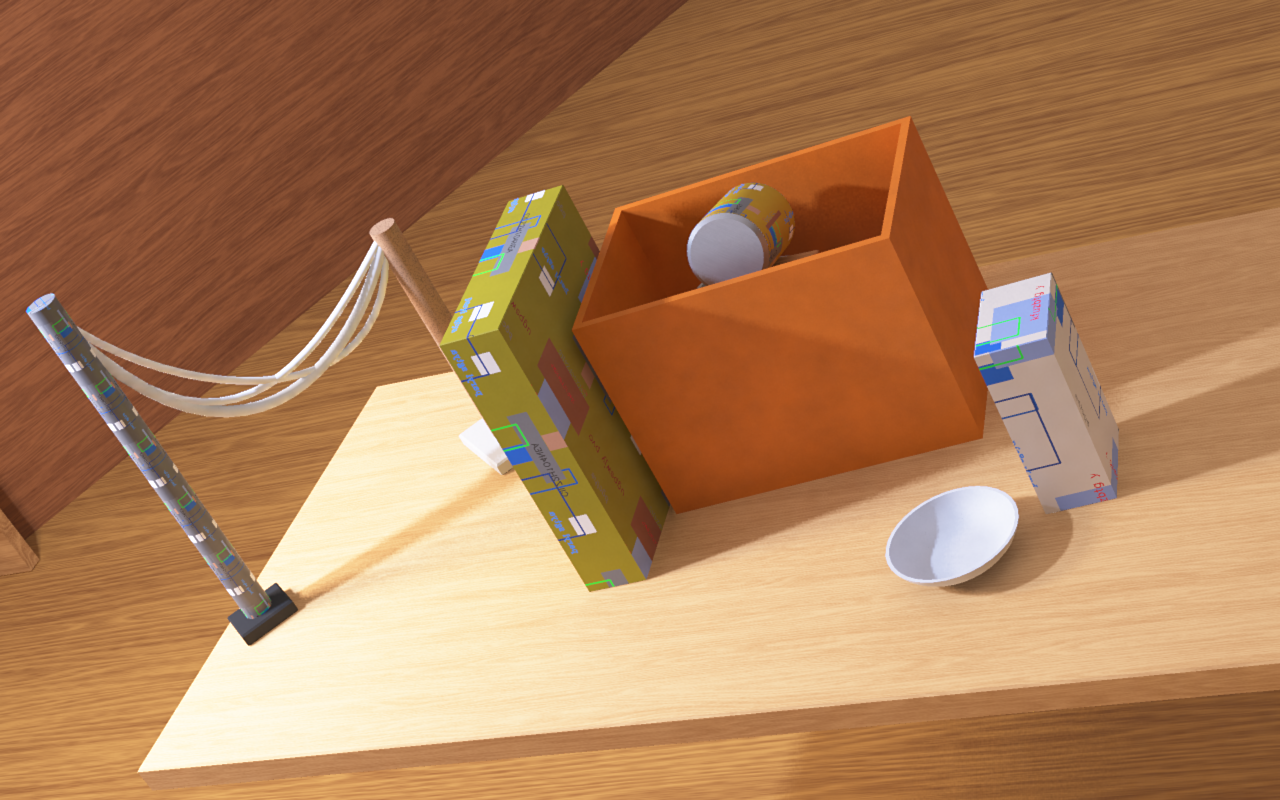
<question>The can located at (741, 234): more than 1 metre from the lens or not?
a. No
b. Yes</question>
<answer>b</answer>
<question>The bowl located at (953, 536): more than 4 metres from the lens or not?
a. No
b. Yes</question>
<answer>a</answer>
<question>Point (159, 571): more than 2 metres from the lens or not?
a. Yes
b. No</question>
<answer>a</answer>
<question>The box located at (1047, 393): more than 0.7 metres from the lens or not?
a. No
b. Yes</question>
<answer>b</answer>
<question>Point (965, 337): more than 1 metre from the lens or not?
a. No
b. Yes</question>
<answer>b</answer>
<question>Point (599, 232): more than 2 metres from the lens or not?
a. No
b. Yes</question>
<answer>b</answer>
